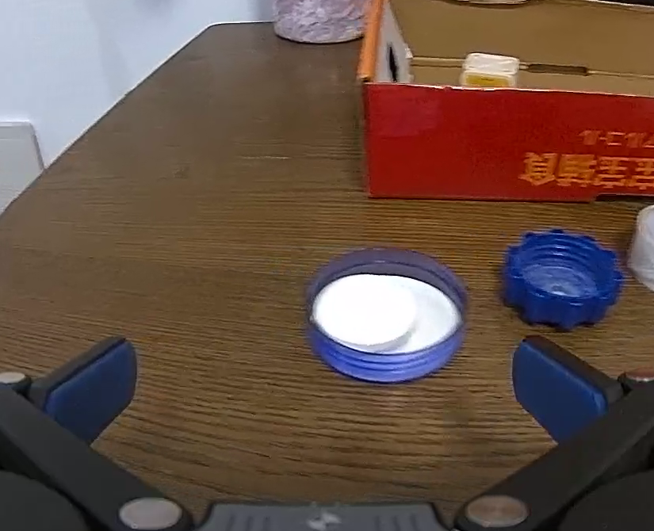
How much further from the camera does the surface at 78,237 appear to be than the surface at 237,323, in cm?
6.0
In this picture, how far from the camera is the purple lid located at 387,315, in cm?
23.9
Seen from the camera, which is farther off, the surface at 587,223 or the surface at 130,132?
surface at 130,132
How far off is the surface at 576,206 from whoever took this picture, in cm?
32.7
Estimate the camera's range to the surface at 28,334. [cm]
26.4
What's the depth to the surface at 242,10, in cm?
69.0
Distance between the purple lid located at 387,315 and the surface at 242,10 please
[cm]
57.9
